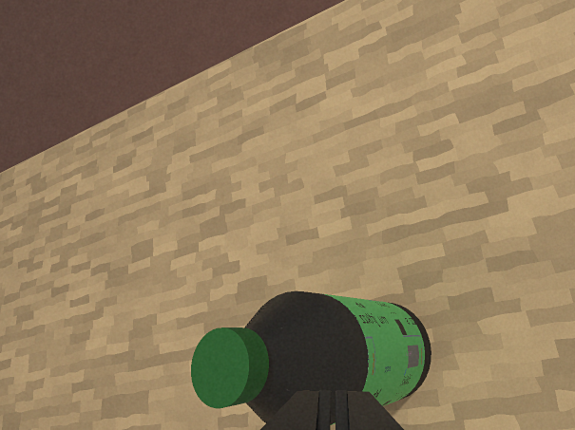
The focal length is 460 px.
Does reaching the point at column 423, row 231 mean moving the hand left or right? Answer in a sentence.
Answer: To center on the point at column 423, row 231, the arm must translate right.
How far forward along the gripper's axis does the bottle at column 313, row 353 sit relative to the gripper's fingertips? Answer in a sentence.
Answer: Ignoring sideways offset, the bottle at column 313, row 353 is ahead of the fingertips along the approach axis by 106 millimetres.
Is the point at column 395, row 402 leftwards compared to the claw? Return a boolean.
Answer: false
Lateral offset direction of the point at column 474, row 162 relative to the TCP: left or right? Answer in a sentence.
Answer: To grasp the point at column 474, row 162, the jaws have to slide right.
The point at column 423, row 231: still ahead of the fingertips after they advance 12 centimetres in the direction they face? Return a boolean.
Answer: true
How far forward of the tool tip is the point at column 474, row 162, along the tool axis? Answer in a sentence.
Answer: The axial distance from the jaws to the point at column 474, row 162 is 248 millimetres.
